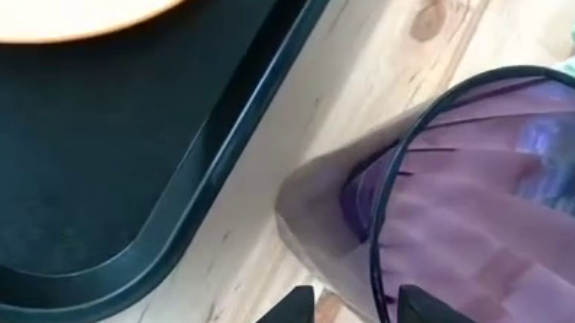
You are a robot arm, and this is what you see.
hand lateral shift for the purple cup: Right 6 cm
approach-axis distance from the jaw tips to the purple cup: 5 cm
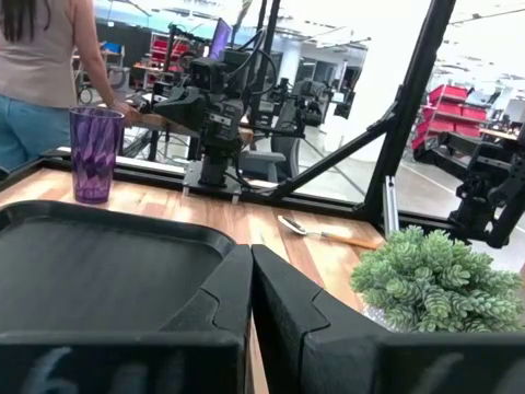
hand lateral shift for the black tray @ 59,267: Left 21 cm
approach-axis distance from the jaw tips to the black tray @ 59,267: 28 cm
